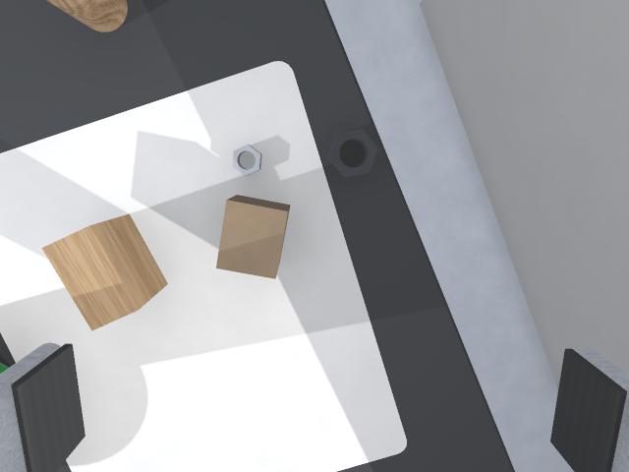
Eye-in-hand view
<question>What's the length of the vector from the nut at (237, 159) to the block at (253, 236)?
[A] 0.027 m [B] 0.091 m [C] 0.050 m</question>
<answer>[C] 0.050 m</answer>
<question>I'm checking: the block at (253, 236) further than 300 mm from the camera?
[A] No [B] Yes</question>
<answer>[A] No</answer>
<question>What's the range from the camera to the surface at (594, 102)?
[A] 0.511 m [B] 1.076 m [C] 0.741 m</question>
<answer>[A] 0.511 m</answer>
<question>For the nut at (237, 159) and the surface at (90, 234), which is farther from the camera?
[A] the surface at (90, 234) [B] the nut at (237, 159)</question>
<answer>[B] the nut at (237, 159)</answer>
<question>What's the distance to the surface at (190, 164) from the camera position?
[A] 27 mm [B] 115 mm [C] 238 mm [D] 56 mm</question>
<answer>[C] 238 mm</answer>
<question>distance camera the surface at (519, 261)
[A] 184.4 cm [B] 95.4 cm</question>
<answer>[B] 95.4 cm</answer>
